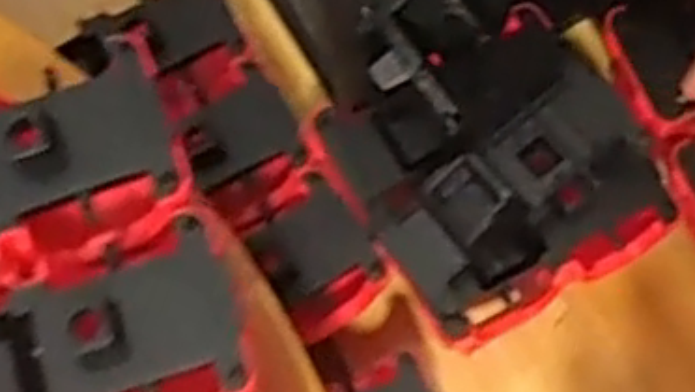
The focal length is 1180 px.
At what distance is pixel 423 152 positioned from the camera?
680 mm

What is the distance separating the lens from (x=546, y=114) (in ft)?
2.12

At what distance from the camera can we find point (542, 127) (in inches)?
25.48

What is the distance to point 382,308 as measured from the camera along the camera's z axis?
0.73 meters

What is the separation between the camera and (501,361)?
71.5 centimetres

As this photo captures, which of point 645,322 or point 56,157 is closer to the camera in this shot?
point 56,157

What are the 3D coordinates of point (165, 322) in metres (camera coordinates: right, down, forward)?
(-0.069, 0.048, 0.451)

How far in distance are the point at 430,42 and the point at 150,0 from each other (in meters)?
0.17

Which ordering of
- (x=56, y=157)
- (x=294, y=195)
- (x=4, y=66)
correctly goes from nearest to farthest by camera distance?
1. (x=56, y=157)
2. (x=4, y=66)
3. (x=294, y=195)

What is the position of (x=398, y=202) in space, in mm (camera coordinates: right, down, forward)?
(29, 4, 653)

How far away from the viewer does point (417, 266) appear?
2.139ft

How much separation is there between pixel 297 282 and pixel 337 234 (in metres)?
0.04

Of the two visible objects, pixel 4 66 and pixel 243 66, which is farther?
pixel 243 66

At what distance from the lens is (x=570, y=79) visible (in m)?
0.65

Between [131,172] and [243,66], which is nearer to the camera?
[131,172]

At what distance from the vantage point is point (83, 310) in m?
0.44

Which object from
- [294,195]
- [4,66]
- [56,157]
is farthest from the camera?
[294,195]

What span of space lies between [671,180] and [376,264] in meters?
0.17

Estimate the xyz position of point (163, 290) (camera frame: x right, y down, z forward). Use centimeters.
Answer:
(-7.1, 3.6, 45.7)

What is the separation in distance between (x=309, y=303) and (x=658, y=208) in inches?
7.90

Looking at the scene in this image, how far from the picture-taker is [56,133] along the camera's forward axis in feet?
1.55

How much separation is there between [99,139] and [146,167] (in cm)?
2.4

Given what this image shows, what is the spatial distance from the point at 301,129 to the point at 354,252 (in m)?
0.08
